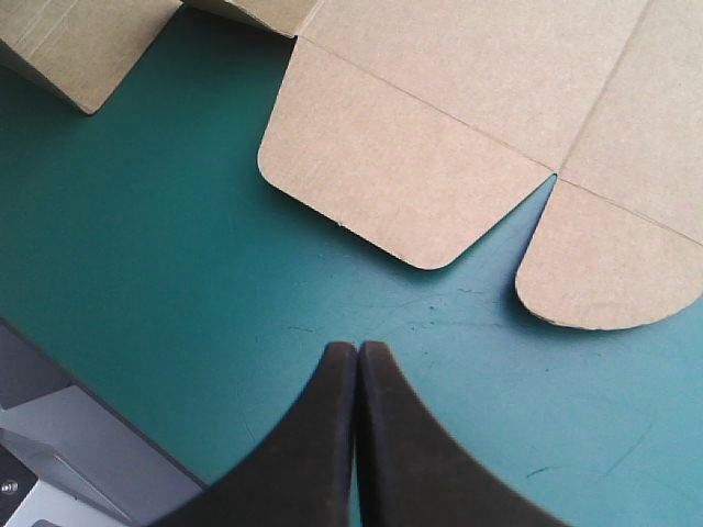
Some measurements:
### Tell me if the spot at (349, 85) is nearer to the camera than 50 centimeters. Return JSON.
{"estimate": true}

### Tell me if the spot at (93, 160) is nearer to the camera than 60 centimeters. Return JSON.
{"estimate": true}

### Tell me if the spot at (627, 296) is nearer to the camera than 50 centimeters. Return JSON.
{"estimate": true}

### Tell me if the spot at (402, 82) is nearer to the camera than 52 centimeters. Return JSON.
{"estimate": true}

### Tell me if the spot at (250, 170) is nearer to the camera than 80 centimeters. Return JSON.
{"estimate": true}

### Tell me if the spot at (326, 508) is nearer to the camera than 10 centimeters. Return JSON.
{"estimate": true}

